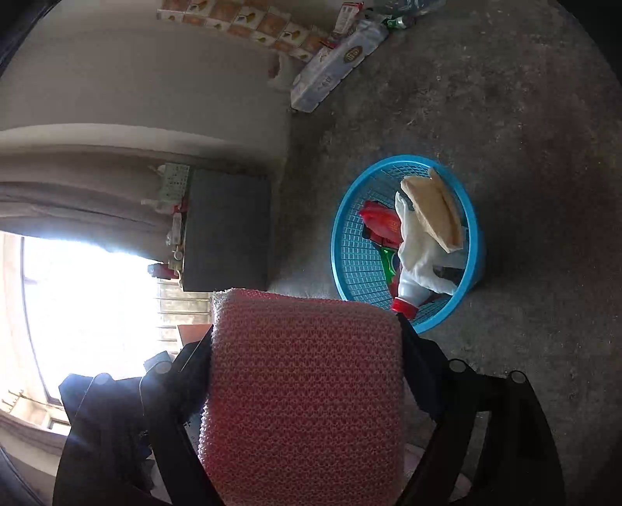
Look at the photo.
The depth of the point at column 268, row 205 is 115.1 cm.
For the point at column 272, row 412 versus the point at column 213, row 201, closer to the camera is the point at column 272, row 412.
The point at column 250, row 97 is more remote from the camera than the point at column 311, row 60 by 20.2 cm.
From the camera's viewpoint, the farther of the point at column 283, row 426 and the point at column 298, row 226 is the point at column 298, row 226.
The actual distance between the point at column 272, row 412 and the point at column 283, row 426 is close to 0.6 cm.
